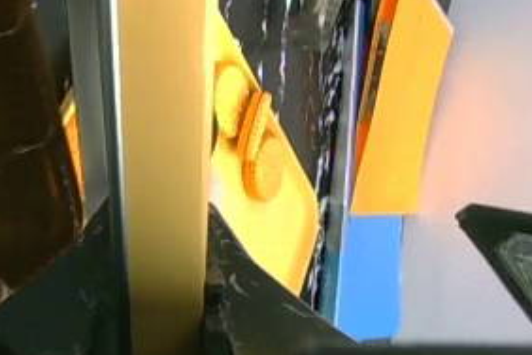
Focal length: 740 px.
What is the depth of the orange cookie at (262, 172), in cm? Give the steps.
Actual size ≈ 4.3 cm
Edge pixels: (262, 140), (262, 201)
Apparent size = 201 - 140 = 61 px
Distance = focal length · actual size / apparent size = 740 · 4.3 / 61 = 52.2 cm
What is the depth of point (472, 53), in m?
0.940
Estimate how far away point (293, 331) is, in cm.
7.9
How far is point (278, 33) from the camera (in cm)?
56.5
